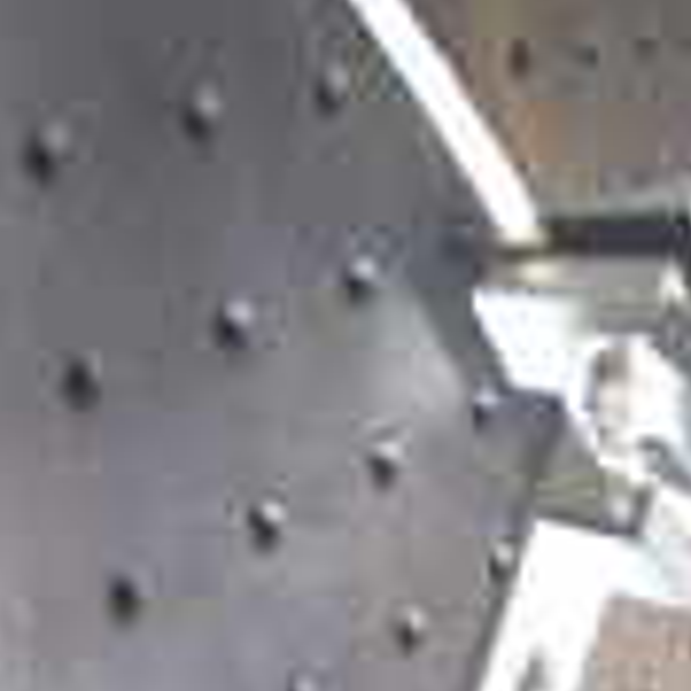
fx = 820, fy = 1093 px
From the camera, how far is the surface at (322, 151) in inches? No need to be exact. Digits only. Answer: 5
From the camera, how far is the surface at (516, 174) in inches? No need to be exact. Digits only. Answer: 6
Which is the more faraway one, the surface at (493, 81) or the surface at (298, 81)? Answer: surface at (493, 81)
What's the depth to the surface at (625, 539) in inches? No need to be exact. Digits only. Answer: 6
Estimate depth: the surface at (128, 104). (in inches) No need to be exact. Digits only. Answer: 4
